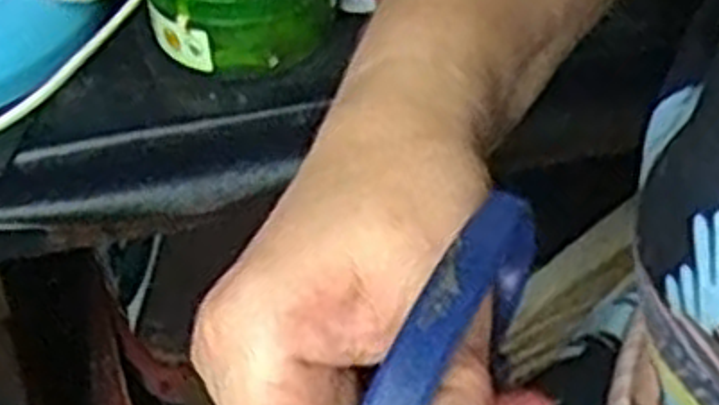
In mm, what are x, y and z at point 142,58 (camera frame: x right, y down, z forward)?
(-122, -81, 621)

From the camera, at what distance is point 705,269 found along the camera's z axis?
0.24 metres

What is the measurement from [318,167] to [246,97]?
1.094ft

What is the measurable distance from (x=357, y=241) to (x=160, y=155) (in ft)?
1.16

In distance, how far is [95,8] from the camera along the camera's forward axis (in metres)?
0.60

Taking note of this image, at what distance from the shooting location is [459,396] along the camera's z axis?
209 millimetres

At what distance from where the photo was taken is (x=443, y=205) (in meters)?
0.24

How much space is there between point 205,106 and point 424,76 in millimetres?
324

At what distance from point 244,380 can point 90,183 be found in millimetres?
361

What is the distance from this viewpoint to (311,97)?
0.60 metres

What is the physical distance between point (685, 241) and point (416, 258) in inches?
2.28

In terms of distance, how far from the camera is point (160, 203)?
0.58 m

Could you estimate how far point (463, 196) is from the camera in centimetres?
24.5

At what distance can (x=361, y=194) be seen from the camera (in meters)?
0.25

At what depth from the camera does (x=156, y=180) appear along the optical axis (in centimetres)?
57.6

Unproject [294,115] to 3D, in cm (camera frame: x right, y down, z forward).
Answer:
(-3.4, -4.6, 58.6)

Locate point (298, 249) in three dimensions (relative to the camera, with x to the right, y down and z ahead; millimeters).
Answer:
(-13, 10, 241)

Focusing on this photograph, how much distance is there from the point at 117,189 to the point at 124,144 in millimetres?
23
